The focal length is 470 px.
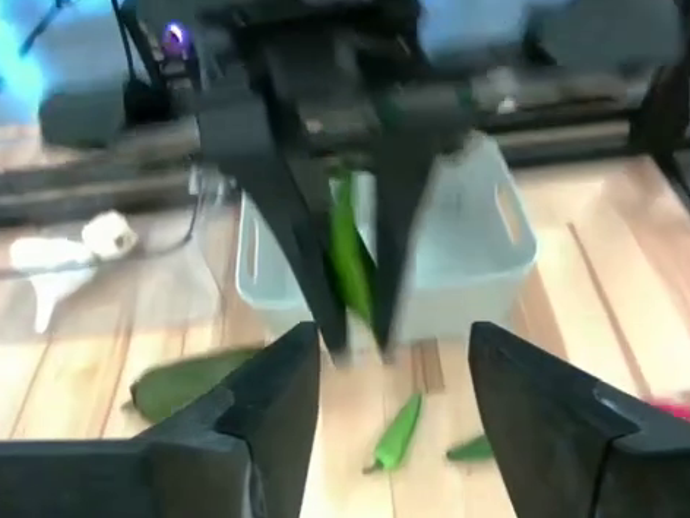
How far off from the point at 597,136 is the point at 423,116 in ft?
1.29

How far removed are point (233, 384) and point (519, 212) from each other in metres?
0.28

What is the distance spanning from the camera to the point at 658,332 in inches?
12.96

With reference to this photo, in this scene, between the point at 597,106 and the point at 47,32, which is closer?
the point at 597,106

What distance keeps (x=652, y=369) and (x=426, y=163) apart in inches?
10.73

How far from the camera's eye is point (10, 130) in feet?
1.98

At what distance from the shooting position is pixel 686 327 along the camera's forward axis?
0.33 metres

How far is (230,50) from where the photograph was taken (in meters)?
0.14

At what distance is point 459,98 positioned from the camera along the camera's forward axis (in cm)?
13.4

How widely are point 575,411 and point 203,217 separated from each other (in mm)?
426

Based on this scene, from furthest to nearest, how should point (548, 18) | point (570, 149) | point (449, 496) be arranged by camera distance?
point (570, 149) > point (449, 496) > point (548, 18)

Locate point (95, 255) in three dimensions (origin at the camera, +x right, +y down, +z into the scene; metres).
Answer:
(-0.218, -0.003, 0.415)

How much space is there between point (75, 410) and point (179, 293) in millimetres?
115

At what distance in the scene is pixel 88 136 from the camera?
141mm

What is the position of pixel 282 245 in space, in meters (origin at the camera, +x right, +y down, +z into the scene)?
(-0.020, -0.005, 0.156)

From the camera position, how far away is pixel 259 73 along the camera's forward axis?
0.14 m

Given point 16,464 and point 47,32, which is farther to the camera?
point 47,32

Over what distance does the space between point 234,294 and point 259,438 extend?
34.6cm

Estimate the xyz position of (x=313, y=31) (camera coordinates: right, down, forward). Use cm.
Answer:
(-0.9, -6.5, 13.5)

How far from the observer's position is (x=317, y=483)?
295 mm

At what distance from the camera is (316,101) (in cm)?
14.1

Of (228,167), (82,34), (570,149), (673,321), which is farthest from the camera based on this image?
(82,34)

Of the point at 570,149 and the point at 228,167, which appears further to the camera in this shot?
the point at 570,149
